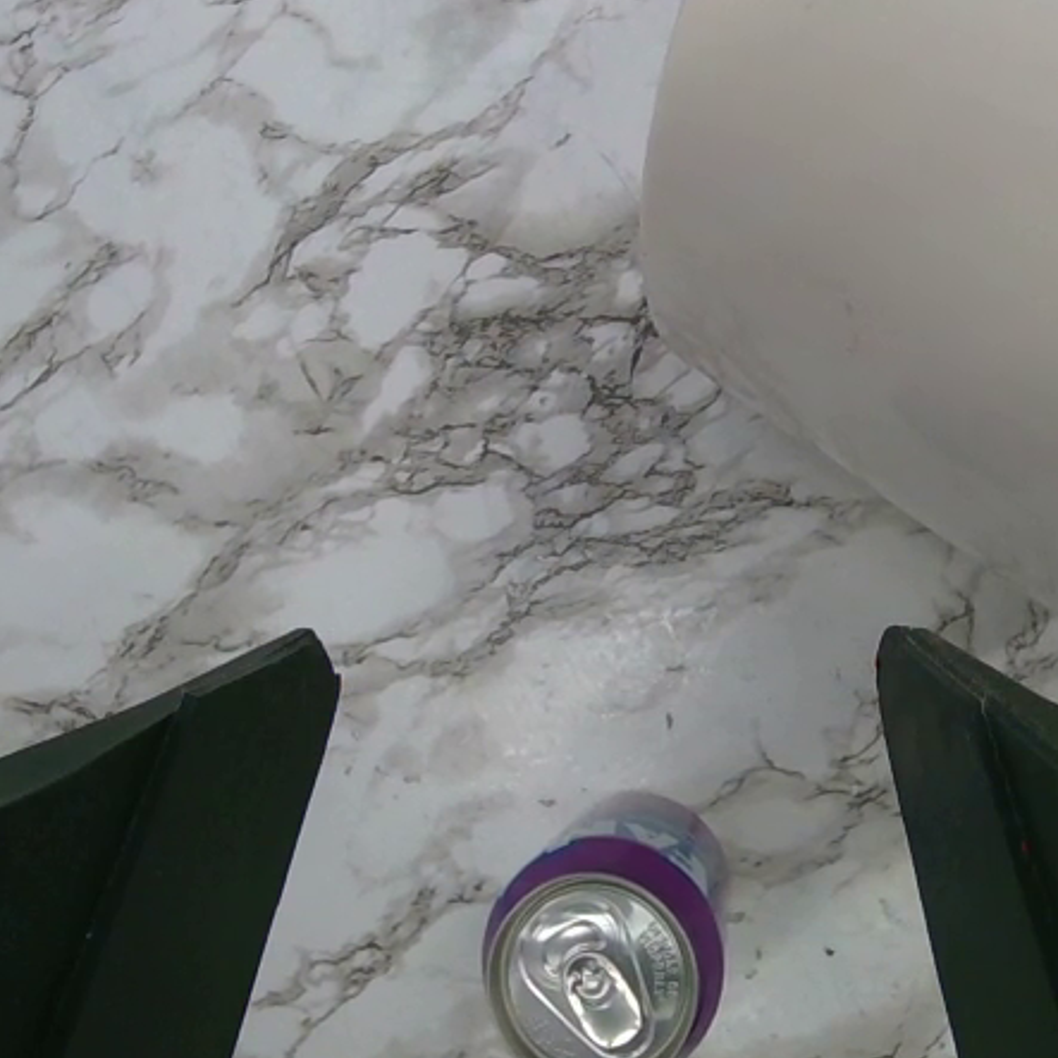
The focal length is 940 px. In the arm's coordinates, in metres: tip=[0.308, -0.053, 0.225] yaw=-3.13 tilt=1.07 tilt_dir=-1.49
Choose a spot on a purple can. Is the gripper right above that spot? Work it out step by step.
Purple can: at (605, 937)
Where the gripper would land: (687, 686)
Gap right in the picture ≈ -0.014 m
Gap up in the picture ≈ -0.066 m
Picture right, in the arm's axes = (cos(yaw), sin(yaw)) = (cos(-3.13), sin(-3.13)) = (-1.000, -0.012)
Picture up, in the arm's axes = (-sin(yaw), cos(yaw)) = (0.012, -1.000)
Move = gap right · picture right + gap up · picture up = -0.014 · (-1.000, -0.012) + (-0.066) · (0.012, -1.000) = (0.013, 0.066) m
Goal = tip + move = (0.308, -0.053) + (0.013, 0.066) = (0.321, 0.013) m
Distance to move = √(0.013² + 0.066²) = 0.067 m
Lined up (within 0.02 m)? 0.067 ≥ 0.02, so no
